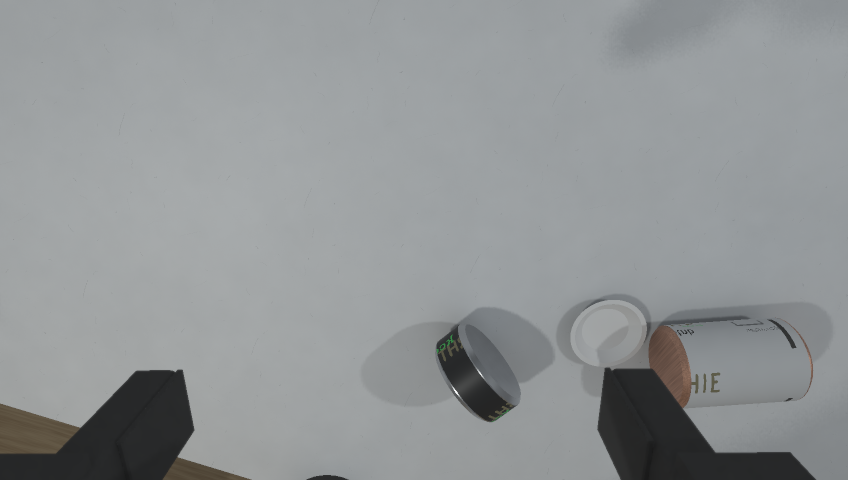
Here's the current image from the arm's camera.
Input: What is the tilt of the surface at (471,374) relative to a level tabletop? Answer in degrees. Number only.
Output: 33
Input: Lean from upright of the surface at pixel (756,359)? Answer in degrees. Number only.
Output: 54
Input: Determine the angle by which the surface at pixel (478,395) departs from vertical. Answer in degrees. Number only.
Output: 81
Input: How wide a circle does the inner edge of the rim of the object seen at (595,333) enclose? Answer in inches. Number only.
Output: 2.5
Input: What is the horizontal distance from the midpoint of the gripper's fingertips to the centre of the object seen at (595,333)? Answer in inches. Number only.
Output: 9.7
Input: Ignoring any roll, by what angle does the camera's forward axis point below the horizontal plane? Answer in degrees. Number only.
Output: 70
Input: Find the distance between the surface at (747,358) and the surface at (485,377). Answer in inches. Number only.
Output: 8.8
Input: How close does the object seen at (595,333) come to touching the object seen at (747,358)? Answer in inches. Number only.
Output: 0.3
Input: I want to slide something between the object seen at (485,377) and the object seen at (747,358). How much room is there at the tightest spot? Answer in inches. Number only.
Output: 5.3
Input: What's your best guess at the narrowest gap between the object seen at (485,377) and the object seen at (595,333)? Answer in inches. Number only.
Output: 2.4
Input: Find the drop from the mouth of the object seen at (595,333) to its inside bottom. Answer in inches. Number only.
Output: 0.3
